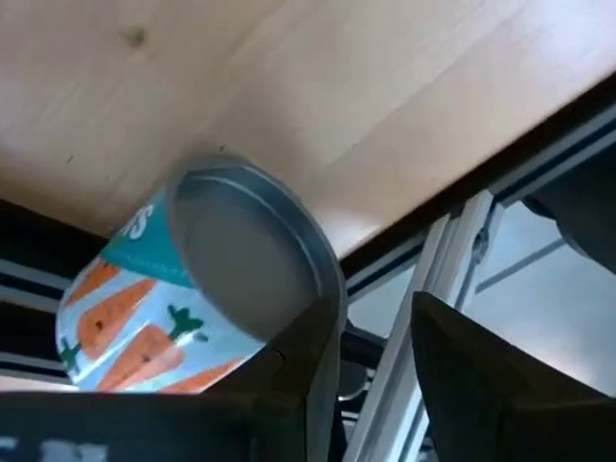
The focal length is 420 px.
Input: In this picture, how far from the camera is point column 576, row 308 (cm)? Just the number.
Output: 166.1
Input: What's the depth to the carrot-labelled can near column 189, row 302 (cm)? Just the number.
Output: 10.9
Input: Camera distance of point column 281, row 42 (cm)? Just the number.
Output: 11.8
Input: Tell me the distance from the viewpoint to point column 209, row 128. (in cm) Just the number.
Output: 13.7
Input: How far away from the viewer does point column 444, row 27 sit (cm)? Just the number.
Output: 12.2
Input: Tell me the distance from the viewpoint to point column 139, row 104. (in cm) Just the number.
Output: 12.6
Input: Say the depth of point column 273, row 50. (in cm) Just the number.
Output: 11.9
